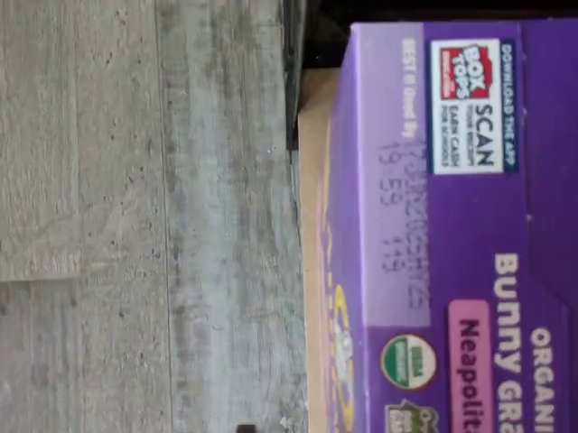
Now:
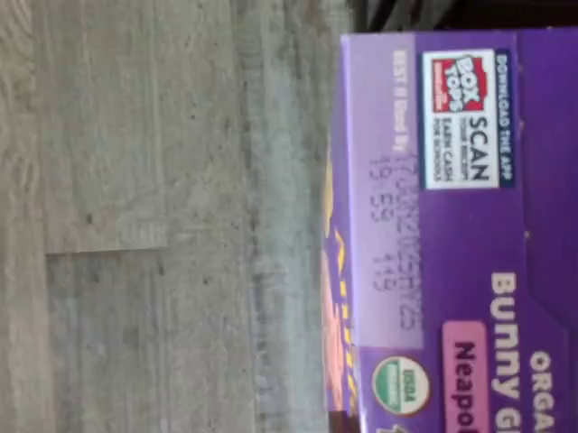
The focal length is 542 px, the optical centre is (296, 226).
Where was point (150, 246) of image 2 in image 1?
[62, 275]
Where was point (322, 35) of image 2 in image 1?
[252, 53]
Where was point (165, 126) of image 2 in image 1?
[83, 147]
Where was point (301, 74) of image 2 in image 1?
[229, 92]
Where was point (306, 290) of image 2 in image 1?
[232, 324]
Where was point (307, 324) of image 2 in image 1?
[233, 361]
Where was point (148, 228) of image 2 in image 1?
[61, 256]
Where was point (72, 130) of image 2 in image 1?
out of view
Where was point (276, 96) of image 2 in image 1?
[203, 115]
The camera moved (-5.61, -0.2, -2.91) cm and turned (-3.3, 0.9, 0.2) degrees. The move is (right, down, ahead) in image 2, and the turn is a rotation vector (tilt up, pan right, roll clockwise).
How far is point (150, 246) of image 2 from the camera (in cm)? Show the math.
Same point in image 1: (62, 275)
Lens distortion: small
With the camera's turn undone = (62, 275) rotated by (3.3, -0.9, -0.2) degrees = (53, 245)
Parallax in x = 53 - 150 = -97 px
Pixels from centre = 53 - 296 = -243 px
Depth = (focal length * move right - pixels from centre * move ahead) / parallax = (542 * (-5.61) - (-243) * (-2.91)) / (-97) = (-3040.62 - 707.13) / (-97) = -3747.75 / (-97) = 38.6 cm
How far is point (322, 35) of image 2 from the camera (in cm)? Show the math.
Same point in image 1: (252, 53)
Lens distortion: small
With the camera's turn undone = (252, 53) rotated by (3.3, -0.9, -0.2) degrees = (242, 18)
Parallax in x = 242 - 322 = -80 px
Pixels from centre = 242 - 296 = -54 px
Depth = (focal length * move right - pixels from centre * move ahead) / parallax = (542 * (-5.61) - (-54) * (-2.91)) / (-80) = (-3040.62 - 157.14) / (-80) = -3197.76 / (-80) = 40.0 cm
